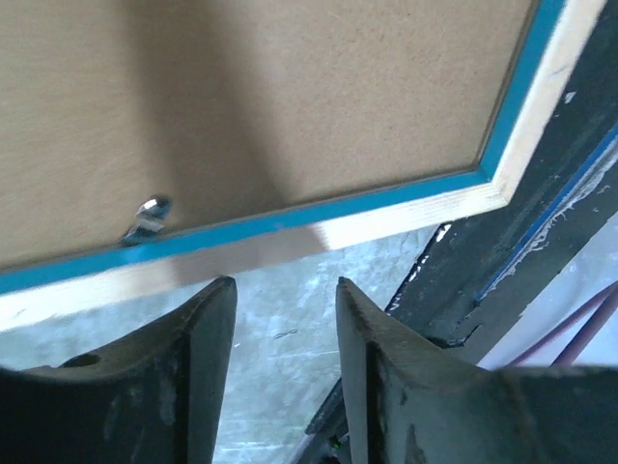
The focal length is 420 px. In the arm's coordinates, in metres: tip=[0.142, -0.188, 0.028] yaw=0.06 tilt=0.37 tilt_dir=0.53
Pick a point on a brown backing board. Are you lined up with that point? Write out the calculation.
Brown backing board: at (252, 106)
Spot straight below the gripper: (273, 256)
Gap right in the image ≈ -0.003 m
Gap up in the image ≈ 0.060 m
Image right, in the arm's axes = (cos(yaw), sin(yaw)) = (cos(0.06), sin(0.06)) = (0.998, 0.060)
Image up, in the arm's axes = (-sin(yaw), cos(yaw)) = (-0.060, 0.998)
Move = gap right · image right + gap up · image up = -0.003 · (0.998, 0.060) + 0.060 · (-0.060, 0.998) = (-0.007, 0.060) m
Target = tip + move = (0.142, -0.188) + (-0.007, 0.060) = (0.135, -0.128) m
Distance to move = √((-0.007)² + 0.060²) = 0.060 m
Lined up (within 0.02 m)? 0.060 ≥ 0.02, so no
